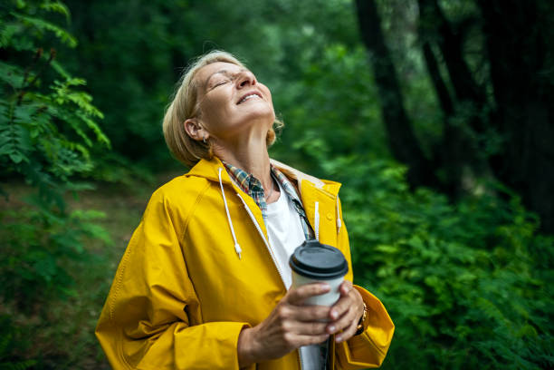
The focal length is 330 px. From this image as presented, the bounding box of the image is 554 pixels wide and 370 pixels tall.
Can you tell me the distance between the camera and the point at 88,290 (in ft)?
11.6

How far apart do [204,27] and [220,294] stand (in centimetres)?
810

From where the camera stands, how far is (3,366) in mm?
2318

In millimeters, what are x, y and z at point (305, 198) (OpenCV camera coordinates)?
(155, 71, 1793)

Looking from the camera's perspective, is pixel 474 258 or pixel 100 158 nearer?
pixel 474 258

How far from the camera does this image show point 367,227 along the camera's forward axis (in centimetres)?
430

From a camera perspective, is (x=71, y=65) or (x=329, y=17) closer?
(x=71, y=65)

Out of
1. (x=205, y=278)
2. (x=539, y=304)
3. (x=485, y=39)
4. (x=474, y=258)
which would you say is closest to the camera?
(x=205, y=278)

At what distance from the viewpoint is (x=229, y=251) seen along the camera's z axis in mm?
1481

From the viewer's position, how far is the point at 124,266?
4.85 feet

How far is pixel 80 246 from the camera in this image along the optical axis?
2.80 meters

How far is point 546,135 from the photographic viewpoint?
14.7ft

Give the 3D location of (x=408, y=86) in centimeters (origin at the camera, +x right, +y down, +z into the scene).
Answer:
(273, -203, 682)

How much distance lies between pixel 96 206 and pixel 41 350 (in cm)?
280

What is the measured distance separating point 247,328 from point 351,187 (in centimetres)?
423

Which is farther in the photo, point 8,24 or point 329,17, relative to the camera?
point 329,17

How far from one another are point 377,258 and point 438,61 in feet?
12.0

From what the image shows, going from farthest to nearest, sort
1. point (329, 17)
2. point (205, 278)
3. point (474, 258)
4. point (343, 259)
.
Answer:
point (329, 17), point (474, 258), point (205, 278), point (343, 259)

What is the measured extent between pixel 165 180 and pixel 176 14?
4160 mm

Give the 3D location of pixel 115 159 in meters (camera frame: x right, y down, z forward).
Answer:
(-2.81, -0.45, 5.73)

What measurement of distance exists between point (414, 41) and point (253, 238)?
5.06m

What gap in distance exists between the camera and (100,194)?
562cm

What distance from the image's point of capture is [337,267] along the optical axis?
1.17 metres
